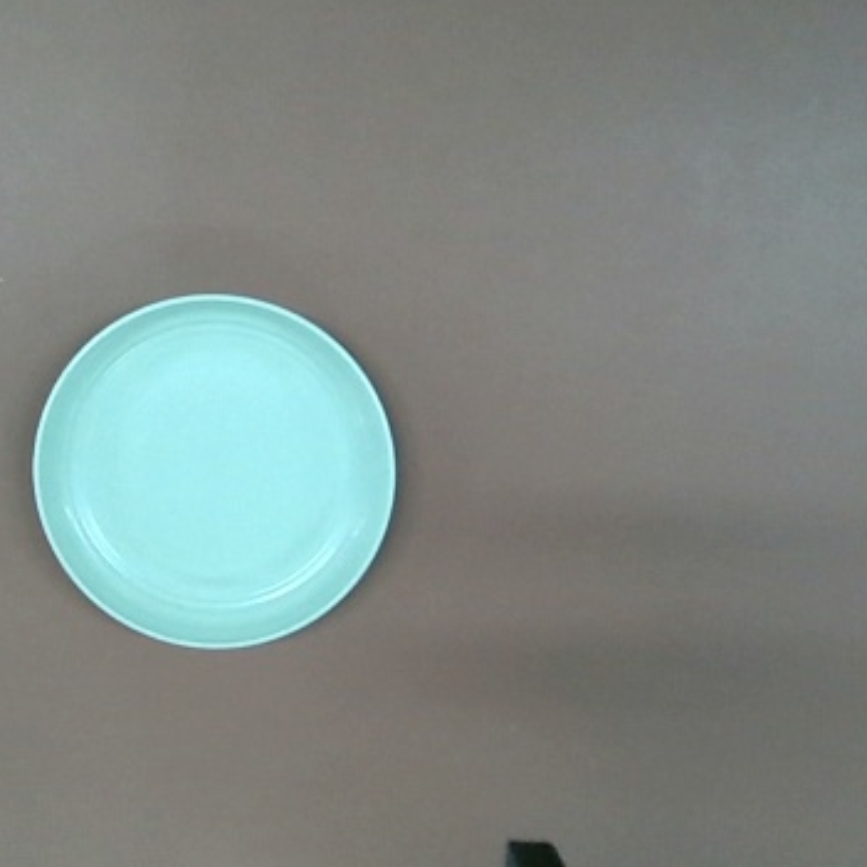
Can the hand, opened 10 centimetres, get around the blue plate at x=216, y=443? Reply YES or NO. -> NO.
